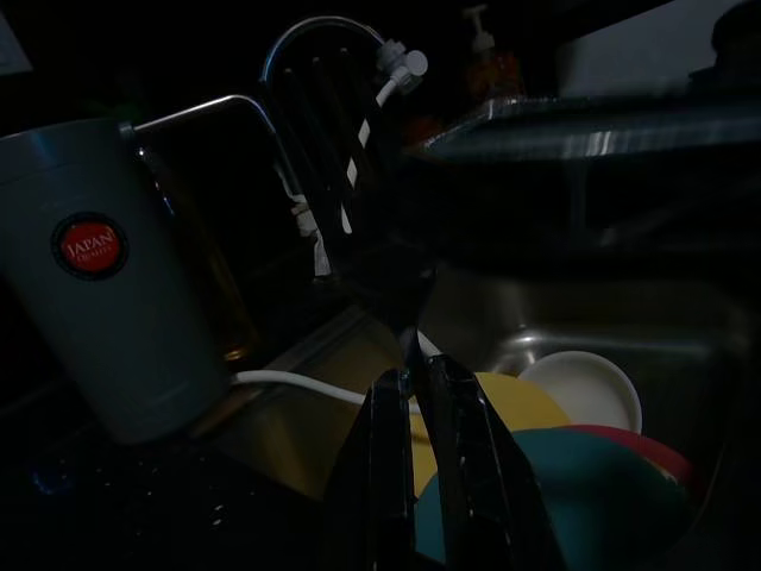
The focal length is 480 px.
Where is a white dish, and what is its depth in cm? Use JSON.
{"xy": [596, 393], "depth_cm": 52.0}
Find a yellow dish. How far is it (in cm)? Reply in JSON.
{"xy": [527, 403], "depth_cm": 52.3}
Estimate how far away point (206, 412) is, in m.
0.393
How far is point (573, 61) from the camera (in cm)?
77.5
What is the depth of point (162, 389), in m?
0.369
